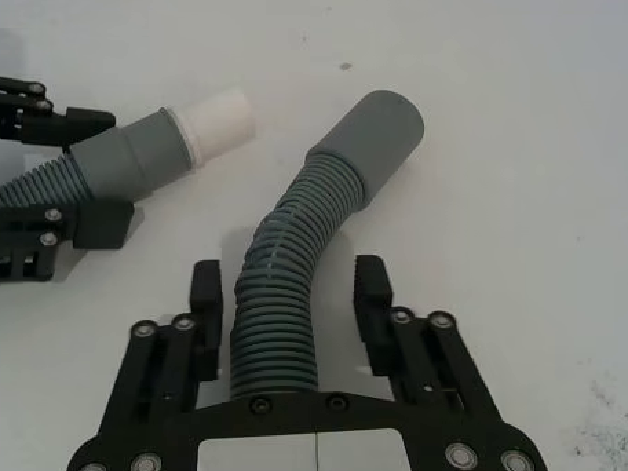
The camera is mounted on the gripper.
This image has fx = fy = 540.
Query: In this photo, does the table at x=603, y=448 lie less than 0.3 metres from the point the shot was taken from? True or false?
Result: true
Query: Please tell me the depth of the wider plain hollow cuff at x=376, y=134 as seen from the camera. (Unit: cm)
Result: about 17.3 centimetres
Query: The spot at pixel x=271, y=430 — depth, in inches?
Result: about 4.3 inches
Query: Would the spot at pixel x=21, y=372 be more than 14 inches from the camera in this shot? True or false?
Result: false
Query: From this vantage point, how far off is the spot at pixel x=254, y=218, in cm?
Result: about 19.0 centimetres
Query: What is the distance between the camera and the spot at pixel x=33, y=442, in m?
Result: about 0.149 metres
